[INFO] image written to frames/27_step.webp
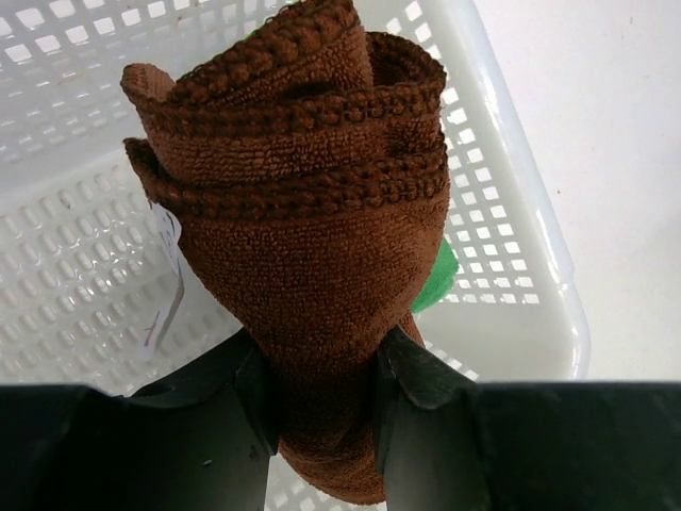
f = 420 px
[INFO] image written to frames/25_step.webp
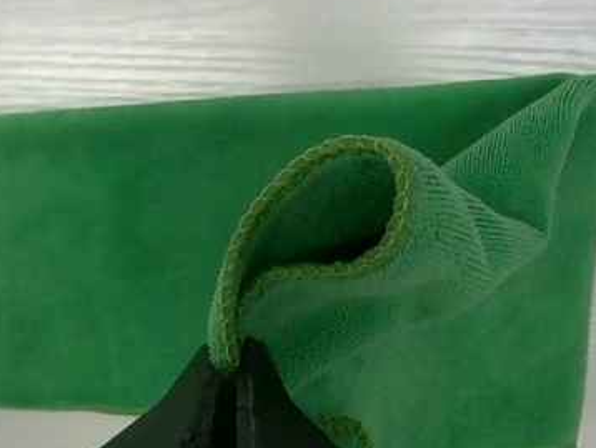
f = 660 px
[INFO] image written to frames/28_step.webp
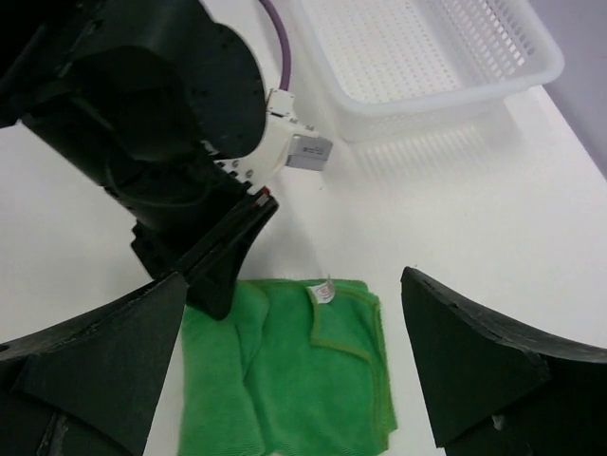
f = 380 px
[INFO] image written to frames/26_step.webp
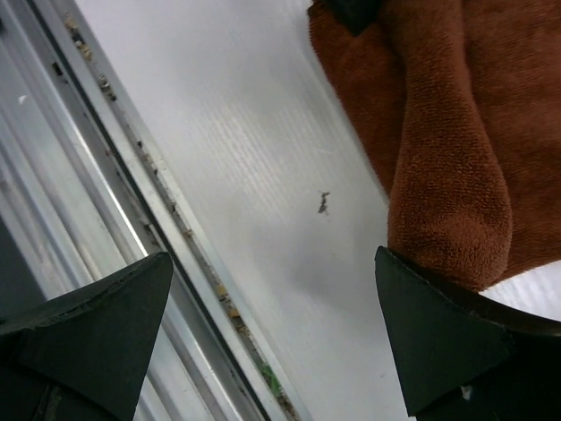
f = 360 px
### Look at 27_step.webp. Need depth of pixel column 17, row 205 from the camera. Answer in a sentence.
That's 20.8cm.

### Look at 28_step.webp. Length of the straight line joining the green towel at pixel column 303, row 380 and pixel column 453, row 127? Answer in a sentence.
They're about 35.0cm apart.

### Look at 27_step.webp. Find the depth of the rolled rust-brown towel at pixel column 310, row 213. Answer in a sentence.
Its depth is about 7.8cm.

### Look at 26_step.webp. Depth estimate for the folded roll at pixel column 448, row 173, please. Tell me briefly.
13.4cm from the camera.

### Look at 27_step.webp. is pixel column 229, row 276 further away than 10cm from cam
no

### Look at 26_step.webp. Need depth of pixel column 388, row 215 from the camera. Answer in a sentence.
It's roughly 14.6cm from the lens.

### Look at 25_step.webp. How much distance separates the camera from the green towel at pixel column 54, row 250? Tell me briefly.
Approximately 30.7cm.

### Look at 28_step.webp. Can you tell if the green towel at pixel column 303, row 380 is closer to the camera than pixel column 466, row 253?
yes

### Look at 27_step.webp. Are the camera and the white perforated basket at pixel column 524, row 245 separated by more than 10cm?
yes

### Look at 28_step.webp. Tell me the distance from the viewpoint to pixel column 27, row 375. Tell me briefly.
6.5cm or so.

